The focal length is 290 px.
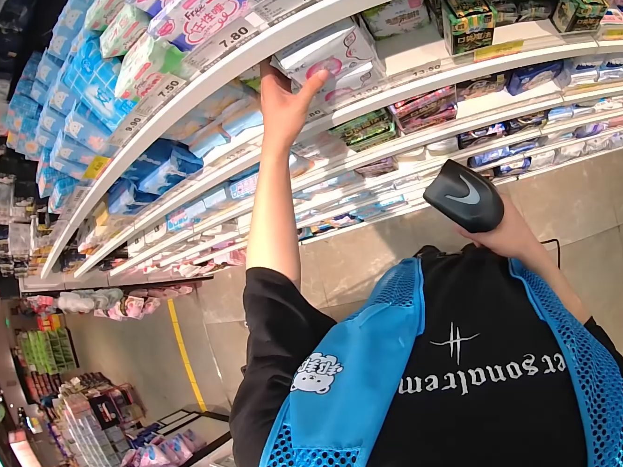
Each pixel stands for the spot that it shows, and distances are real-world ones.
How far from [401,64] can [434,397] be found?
1.530 ft

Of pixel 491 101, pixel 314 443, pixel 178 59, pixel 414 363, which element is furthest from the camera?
pixel 491 101

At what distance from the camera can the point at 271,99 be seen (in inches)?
13.64

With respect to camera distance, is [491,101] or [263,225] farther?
[491,101]

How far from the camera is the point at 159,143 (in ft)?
1.539

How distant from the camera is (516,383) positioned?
0.160 metres

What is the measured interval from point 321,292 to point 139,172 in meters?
1.347

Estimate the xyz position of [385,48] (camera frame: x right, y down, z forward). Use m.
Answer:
(0.116, -0.325, 0.420)

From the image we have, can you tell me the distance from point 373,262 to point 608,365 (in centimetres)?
146.2

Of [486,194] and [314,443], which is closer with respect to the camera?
[314,443]

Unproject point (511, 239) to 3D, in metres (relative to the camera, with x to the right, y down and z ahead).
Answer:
(0.251, 0.009, 0.302)

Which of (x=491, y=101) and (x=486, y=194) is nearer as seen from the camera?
(x=486, y=194)

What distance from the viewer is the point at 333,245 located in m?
1.699

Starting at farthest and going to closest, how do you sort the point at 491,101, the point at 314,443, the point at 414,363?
the point at 491,101
the point at 414,363
the point at 314,443

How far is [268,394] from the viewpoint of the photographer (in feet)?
0.822

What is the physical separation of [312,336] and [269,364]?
74 mm

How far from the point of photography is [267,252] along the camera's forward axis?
40.5 cm

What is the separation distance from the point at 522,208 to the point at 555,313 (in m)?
1.372

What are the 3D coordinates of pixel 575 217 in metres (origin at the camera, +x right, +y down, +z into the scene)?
(1.379, -0.080, 1.054)

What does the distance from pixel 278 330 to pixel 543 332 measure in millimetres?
282

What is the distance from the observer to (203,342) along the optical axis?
2.481m

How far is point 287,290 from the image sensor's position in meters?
0.401

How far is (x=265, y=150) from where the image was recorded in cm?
38.3
